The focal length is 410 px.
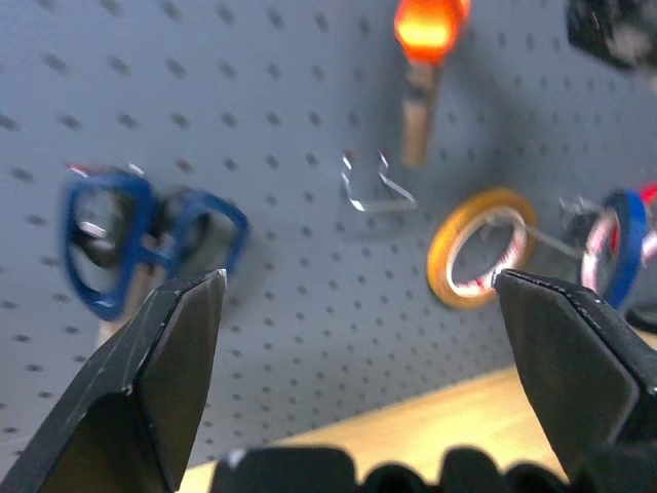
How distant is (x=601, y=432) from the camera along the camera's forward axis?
0.07 metres

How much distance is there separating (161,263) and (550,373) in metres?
0.17

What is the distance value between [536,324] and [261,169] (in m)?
0.17

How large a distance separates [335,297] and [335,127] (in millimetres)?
128

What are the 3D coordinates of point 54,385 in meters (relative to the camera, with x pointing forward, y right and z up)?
(0.261, -0.177, -0.090)

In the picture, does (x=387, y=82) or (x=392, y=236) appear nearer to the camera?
(x=387, y=82)

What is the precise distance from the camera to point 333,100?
0.733 feet

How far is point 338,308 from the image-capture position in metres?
0.31

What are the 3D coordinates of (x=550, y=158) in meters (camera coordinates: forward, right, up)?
(0.310, 0.172, 0.069)

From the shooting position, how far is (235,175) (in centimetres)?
22.5

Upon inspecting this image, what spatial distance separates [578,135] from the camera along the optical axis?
0.31 meters

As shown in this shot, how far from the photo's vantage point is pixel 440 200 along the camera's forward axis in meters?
0.29

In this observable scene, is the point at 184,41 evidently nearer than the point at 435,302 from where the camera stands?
Yes

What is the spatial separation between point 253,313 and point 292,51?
17.0 centimetres

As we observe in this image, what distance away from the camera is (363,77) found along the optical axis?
222 mm

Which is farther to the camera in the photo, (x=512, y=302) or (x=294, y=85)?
(x=294, y=85)

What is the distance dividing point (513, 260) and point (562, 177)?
0.254 feet

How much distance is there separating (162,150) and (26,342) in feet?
0.48

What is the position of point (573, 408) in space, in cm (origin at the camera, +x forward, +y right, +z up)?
(7.5, 4.6, -3.0)

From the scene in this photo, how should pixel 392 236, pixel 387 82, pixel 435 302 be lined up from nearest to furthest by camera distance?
1. pixel 387 82
2. pixel 392 236
3. pixel 435 302

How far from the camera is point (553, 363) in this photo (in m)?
0.08

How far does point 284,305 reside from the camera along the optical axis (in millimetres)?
290

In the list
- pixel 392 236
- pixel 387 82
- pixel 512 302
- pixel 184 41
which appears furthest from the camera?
pixel 392 236
